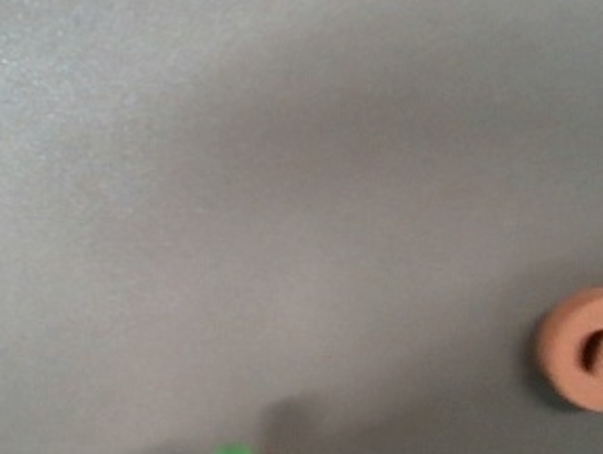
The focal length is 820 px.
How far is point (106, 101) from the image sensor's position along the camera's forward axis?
0.17 meters

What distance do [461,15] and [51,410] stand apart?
120 mm

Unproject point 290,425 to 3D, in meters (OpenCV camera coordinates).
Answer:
(-0.002, 0.044, 0.178)

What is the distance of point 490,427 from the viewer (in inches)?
7.05

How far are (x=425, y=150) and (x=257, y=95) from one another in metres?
0.04

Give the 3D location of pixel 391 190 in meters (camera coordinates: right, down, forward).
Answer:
(0.019, -0.007, 0.170)

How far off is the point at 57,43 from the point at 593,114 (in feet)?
0.36

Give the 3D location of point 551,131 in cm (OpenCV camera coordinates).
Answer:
(5.1, -1.9, 16.9)

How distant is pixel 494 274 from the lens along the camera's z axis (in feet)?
0.57

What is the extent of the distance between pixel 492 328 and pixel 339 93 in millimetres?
60

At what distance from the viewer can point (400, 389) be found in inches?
6.98

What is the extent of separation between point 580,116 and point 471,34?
0.03 meters

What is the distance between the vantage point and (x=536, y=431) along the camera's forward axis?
17.9 cm

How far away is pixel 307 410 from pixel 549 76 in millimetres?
86

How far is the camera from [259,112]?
0.17 meters

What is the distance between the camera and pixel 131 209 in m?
0.17

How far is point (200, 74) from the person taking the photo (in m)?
0.17

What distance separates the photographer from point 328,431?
179 millimetres
